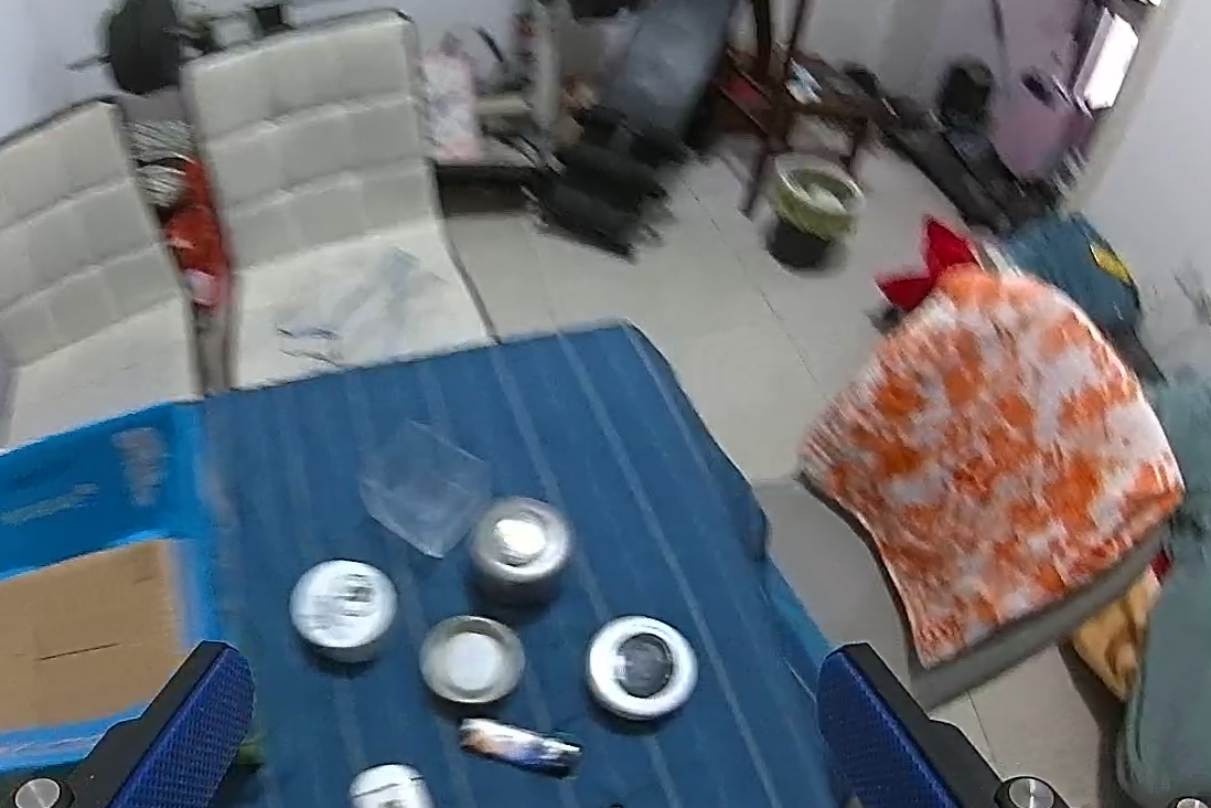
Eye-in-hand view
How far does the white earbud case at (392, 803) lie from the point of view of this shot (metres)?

0.398 metres.

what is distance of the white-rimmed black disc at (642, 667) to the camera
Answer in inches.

17.8 inches.

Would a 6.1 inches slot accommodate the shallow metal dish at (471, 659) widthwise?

Yes.

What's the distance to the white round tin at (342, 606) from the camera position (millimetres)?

457 millimetres.

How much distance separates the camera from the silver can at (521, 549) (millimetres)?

475 millimetres.

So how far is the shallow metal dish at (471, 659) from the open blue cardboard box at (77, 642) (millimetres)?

336 millimetres.

